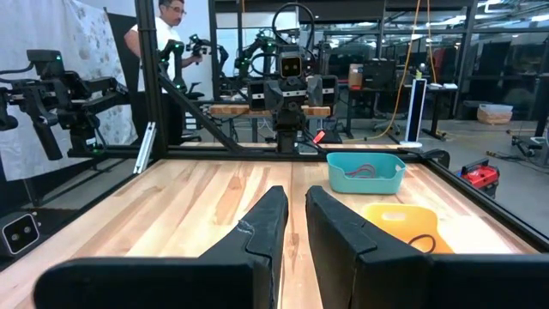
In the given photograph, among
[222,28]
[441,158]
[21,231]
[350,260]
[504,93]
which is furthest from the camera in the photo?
[504,93]

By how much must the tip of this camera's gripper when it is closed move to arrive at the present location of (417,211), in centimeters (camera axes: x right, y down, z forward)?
(19.3, 6.6, 28.4)

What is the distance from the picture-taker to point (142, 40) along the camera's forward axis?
0.697 m

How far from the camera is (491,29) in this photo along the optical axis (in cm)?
398.2

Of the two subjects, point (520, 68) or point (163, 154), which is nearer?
point (163, 154)

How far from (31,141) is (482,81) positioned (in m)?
5.653

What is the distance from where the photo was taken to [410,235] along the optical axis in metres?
0.400

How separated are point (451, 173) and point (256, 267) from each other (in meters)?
0.717

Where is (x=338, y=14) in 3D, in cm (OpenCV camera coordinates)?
(88.5, -186.4, 376.1)

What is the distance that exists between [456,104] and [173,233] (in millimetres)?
5137

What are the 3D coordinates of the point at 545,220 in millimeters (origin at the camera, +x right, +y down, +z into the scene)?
(1953, 488, 1980)

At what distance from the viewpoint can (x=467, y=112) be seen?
14.609ft

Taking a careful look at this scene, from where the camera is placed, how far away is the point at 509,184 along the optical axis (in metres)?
2.584

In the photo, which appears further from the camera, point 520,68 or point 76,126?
point 520,68

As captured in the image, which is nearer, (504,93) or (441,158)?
(441,158)

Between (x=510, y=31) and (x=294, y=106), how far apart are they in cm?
500.6

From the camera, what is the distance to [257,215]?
7.8 cm

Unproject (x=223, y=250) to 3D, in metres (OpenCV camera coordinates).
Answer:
(-0.011, 0.021, 0.061)

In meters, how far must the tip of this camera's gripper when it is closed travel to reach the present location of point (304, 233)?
0.349

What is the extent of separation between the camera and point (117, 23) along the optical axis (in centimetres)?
309.5

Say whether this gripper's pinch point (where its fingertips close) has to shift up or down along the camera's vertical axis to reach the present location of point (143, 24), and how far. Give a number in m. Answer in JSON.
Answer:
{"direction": "up", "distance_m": 0.335}

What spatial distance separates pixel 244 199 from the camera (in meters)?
0.552

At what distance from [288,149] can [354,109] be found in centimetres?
366.4

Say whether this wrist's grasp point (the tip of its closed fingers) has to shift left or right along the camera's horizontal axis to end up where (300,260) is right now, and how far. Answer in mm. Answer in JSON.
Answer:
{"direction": "right", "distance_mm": 27}

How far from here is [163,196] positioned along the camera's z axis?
1.842 feet

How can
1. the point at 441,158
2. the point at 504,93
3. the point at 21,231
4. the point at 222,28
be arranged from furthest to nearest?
the point at 504,93
the point at 222,28
the point at 441,158
the point at 21,231

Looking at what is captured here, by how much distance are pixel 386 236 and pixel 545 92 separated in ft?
16.889
